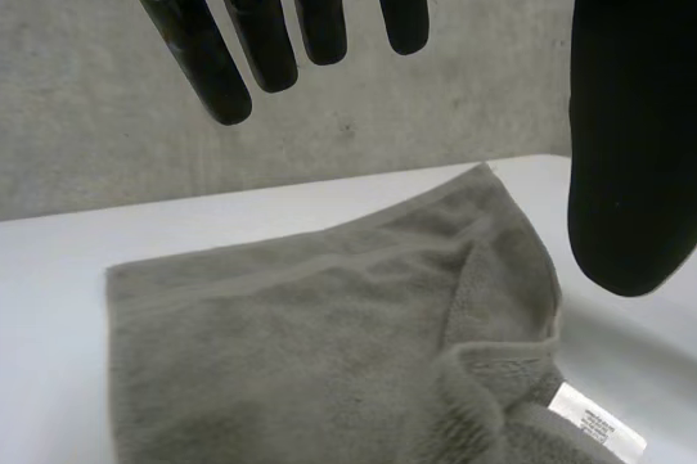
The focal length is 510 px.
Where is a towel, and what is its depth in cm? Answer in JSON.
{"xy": [368, 359], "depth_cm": 33.7}
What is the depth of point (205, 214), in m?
0.606
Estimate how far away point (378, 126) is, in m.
0.785
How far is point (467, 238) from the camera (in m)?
0.516
